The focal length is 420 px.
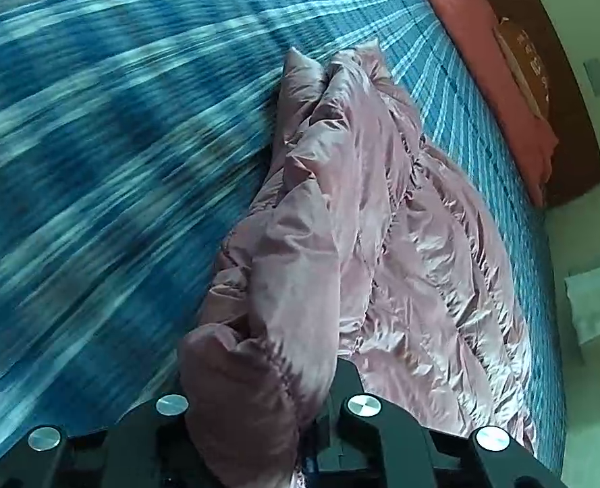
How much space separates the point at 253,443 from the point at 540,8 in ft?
6.44

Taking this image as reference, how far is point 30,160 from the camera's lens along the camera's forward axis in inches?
4.48

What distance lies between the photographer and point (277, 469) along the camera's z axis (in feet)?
0.26

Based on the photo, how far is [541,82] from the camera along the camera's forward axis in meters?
1.27

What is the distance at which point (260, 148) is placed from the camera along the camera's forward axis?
21.2cm

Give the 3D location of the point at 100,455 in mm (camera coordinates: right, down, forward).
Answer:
(-38, 42, 67)

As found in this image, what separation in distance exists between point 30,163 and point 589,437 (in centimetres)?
132.3

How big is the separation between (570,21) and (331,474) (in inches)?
81.67

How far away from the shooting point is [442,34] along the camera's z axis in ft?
3.30

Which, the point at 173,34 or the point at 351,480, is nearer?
the point at 351,480

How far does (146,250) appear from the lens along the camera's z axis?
5.68 inches

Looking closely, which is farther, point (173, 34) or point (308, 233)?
point (173, 34)

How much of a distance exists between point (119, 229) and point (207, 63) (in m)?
0.11

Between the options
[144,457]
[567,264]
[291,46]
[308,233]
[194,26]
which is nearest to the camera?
[144,457]

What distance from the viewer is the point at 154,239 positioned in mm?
148

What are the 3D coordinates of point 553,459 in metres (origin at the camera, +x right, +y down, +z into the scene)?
(0.600, 0.506, 0.740)

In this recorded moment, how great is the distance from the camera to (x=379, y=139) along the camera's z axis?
224 millimetres

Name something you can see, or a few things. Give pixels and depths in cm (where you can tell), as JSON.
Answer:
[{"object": "pink quilted puffer jacket", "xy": [378, 246]}, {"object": "headboard", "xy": [540, 37], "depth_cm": 141.9}]
